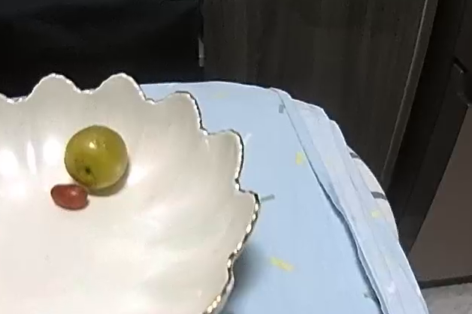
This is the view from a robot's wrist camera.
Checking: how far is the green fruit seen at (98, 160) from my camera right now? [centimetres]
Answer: 33.0 cm
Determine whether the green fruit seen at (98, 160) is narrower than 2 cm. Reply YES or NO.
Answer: NO
